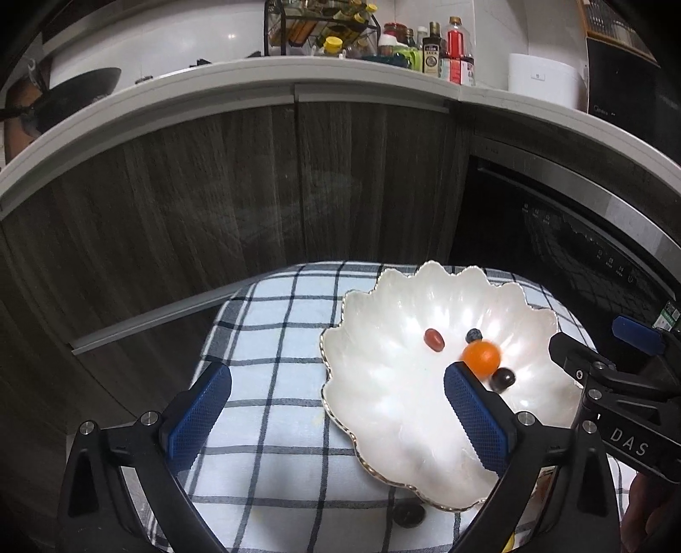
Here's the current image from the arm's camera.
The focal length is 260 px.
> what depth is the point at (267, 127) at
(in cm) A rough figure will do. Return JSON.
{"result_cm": 34}
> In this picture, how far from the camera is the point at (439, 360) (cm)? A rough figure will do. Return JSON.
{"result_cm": 28}
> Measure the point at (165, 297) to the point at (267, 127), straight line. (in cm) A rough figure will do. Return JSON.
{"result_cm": 35}
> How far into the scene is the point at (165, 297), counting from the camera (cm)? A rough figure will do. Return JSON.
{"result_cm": 41}
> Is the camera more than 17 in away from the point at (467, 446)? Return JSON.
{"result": false}
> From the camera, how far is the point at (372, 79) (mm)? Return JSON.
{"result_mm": 332}
